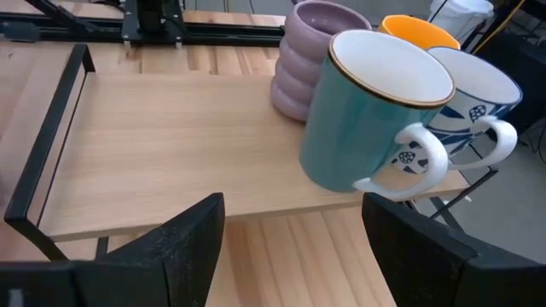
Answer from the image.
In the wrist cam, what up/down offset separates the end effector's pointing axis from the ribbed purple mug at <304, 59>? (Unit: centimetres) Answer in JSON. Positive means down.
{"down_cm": -4.8}
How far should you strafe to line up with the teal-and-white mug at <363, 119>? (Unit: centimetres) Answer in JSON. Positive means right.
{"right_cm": 5.4}
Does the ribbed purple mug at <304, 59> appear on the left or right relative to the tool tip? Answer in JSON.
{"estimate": "right"}
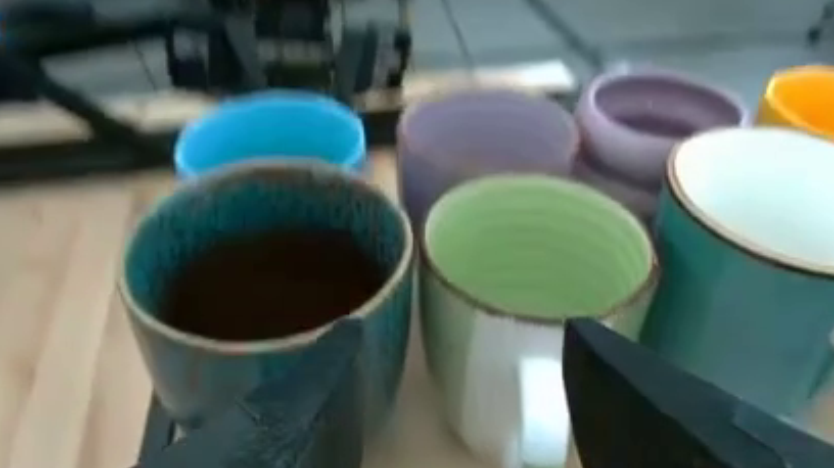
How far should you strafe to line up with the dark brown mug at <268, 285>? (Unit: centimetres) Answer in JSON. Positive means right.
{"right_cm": -7.2}
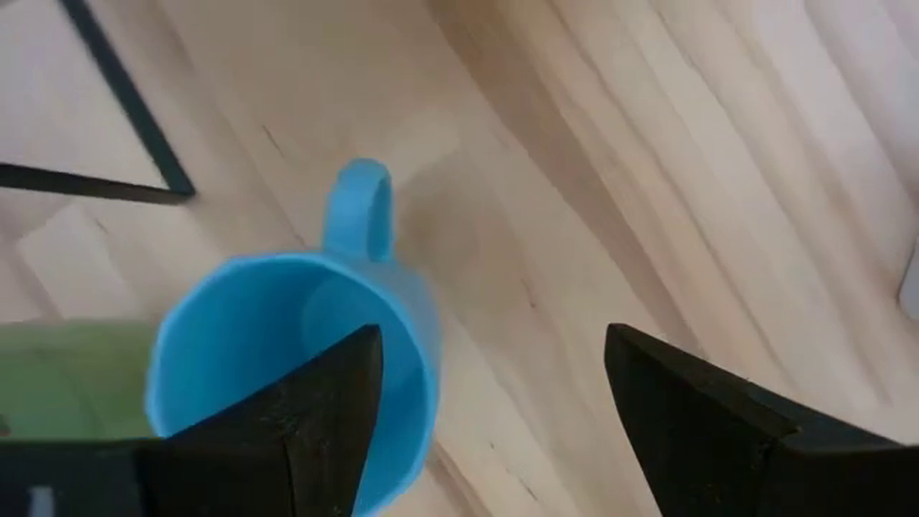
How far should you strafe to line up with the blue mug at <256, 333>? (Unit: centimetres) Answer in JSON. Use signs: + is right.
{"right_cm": -9.3}
